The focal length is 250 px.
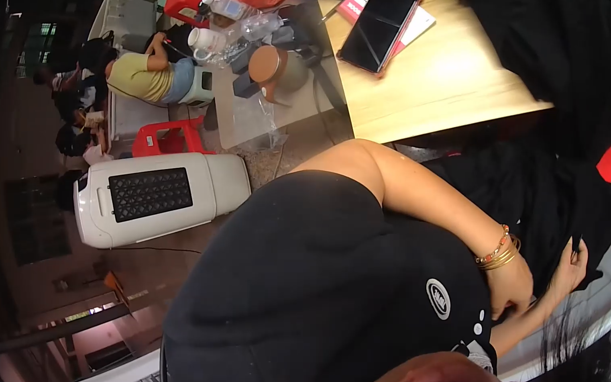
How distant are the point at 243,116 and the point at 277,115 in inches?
5.24

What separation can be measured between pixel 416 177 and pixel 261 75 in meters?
0.41

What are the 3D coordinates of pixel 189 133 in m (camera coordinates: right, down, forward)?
(-0.797, -0.387, 1.528)

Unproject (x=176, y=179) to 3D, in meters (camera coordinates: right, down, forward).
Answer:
(-0.582, -0.048, 1.006)

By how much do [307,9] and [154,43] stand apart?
1.19 meters

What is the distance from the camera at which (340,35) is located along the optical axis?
340mm

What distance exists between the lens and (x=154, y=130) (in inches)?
52.37

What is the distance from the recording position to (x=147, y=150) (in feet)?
4.21

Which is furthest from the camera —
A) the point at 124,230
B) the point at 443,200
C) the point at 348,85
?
the point at 124,230

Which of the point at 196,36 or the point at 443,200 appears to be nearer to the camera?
the point at 443,200

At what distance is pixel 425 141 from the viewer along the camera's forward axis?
91.0 cm

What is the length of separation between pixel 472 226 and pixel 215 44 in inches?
34.86

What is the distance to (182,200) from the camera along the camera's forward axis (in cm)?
100.4

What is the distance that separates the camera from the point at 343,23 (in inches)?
13.04

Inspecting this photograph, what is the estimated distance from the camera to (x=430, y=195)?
24.4 cm

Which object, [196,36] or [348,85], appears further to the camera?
[196,36]

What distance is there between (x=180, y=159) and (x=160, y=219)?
0.989 ft

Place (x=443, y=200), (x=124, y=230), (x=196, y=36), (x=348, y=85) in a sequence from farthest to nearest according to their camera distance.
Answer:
(x=124, y=230) > (x=196, y=36) > (x=348, y=85) > (x=443, y=200)

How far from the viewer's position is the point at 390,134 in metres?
0.33

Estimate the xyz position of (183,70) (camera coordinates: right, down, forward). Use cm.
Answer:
(-75.8, -73.3, 125.4)

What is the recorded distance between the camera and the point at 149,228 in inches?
34.21

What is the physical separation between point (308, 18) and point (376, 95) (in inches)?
13.08

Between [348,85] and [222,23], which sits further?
[222,23]
